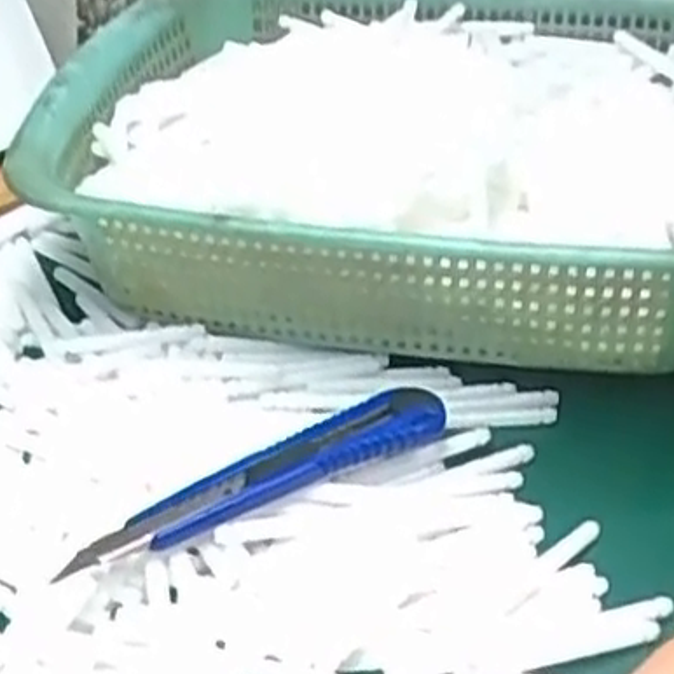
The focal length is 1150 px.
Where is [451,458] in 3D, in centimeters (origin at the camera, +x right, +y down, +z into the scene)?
(4.0, 4.3, 40.4)

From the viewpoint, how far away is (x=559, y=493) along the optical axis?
0.389m

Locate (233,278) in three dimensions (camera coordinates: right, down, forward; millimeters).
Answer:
(-39, -22, 429)

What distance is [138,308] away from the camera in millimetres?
460

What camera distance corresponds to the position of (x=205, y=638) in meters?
0.347

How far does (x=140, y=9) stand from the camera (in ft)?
1.779

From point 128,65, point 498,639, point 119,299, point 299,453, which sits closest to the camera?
point 498,639

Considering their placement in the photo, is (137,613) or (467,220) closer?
(137,613)

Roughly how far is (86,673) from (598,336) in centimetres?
20.8

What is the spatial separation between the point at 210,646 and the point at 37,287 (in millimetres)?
203

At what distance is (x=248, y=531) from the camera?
0.371m

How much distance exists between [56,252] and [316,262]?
15.4 cm

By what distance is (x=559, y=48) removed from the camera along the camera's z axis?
53.1 centimetres

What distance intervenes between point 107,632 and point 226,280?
14.1cm

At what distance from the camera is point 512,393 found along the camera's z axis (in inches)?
16.87

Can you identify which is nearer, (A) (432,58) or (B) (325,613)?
(B) (325,613)

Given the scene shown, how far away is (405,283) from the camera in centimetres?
40.9

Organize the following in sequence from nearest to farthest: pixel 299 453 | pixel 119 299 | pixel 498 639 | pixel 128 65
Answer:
pixel 498 639
pixel 299 453
pixel 119 299
pixel 128 65

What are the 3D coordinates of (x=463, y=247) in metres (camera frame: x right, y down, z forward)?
(0.042, -0.029, 0.378)

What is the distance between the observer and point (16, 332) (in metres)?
0.468

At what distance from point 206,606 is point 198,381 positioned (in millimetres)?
107

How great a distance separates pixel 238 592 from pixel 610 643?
0.116 m

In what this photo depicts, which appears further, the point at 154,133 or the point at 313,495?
the point at 154,133
